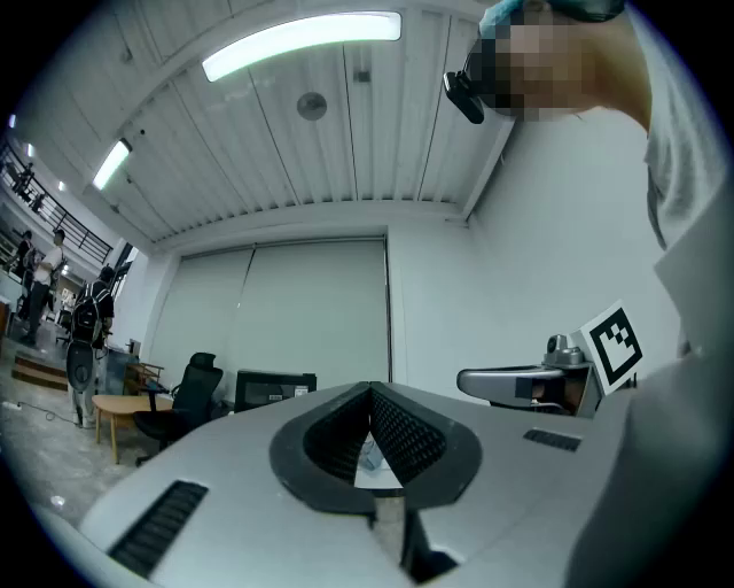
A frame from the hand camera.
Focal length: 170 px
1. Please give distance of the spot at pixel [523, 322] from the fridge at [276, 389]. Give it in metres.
1.752
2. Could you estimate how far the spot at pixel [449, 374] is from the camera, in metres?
1.273
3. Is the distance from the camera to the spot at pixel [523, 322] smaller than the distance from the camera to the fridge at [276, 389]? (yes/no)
no
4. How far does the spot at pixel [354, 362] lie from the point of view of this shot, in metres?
1.533
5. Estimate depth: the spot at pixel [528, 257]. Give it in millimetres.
1068
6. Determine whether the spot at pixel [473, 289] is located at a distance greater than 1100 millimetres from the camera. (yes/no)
yes
